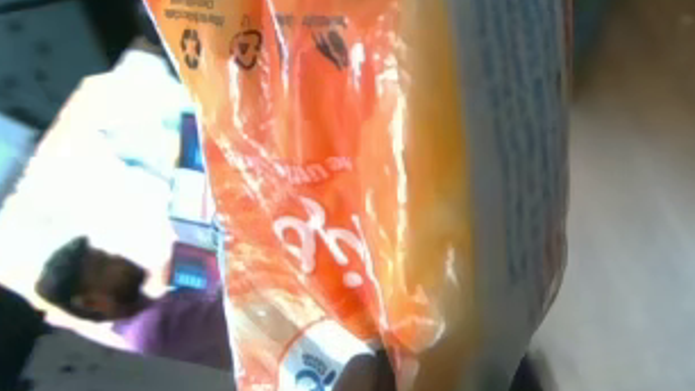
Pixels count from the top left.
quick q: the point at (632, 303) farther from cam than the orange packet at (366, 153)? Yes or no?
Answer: yes
